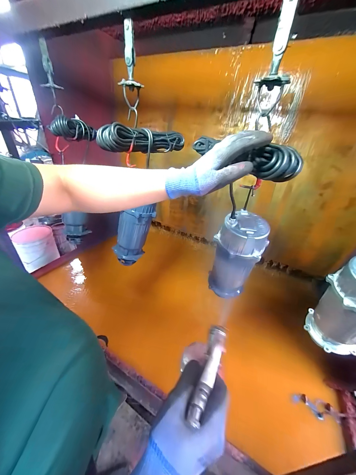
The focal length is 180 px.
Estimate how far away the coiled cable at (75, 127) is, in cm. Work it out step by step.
Edge pixels: (49, 124), (96, 136)
Real size ≈ 20.4 cm
Size in pixels = √((96 − 49)² + (136 − 124)²) = 49 px
Depth = focal length × real size ÷ size in pixels = 180 × 20.4 ÷ 49 = 74.9 cm
